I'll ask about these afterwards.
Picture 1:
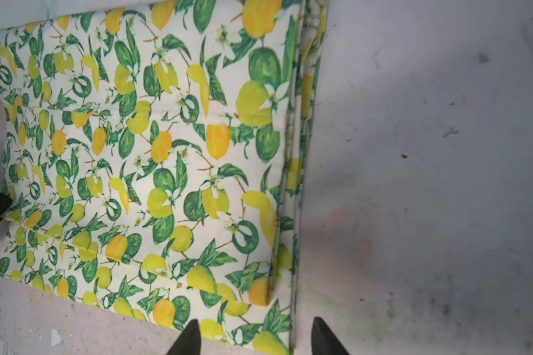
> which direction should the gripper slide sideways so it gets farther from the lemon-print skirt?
right
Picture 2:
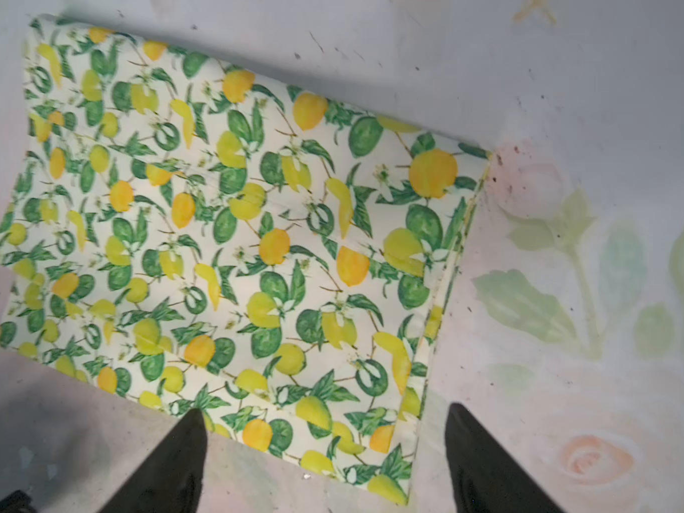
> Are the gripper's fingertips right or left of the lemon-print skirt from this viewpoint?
right
